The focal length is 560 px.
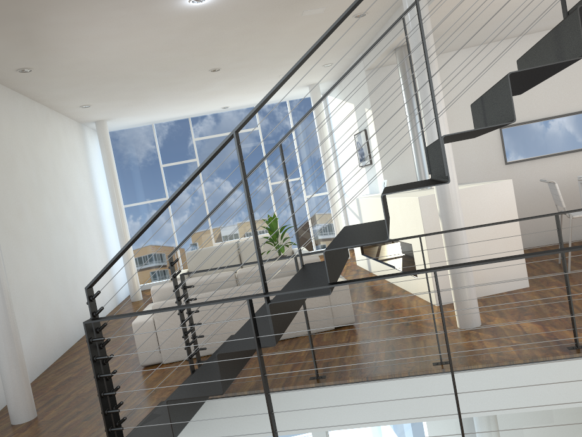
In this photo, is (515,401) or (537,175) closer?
(515,401)

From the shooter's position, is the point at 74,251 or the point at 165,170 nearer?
the point at 74,251

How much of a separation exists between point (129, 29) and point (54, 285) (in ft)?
8.12

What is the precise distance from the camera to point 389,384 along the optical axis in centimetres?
302

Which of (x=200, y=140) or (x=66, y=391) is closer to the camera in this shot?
(x=66, y=391)

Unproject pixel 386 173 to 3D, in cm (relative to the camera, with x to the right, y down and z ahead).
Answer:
(106, -49, 622)

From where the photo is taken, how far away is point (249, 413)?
3.17m

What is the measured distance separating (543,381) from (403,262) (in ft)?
7.04

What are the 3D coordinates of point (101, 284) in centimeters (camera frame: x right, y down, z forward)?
(-228, 79, 673)

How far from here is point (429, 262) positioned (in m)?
4.27

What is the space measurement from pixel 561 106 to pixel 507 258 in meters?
4.62

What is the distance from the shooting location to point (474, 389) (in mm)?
2938

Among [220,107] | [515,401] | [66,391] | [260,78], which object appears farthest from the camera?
[220,107]

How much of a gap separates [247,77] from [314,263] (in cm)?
385

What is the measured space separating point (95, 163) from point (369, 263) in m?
3.97

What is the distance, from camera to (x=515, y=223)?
4322mm

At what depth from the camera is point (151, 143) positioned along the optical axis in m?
8.37

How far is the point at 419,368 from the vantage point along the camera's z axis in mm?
3033

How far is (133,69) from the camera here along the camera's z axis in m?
5.10

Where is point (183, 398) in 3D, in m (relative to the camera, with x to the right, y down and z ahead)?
(-0.43, 0.72, 2.24)

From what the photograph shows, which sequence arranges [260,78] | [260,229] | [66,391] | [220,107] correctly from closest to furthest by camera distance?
1. [66,391]
2. [260,78]
3. [220,107]
4. [260,229]

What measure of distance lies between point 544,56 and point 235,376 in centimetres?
184

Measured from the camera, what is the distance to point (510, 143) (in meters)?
6.05
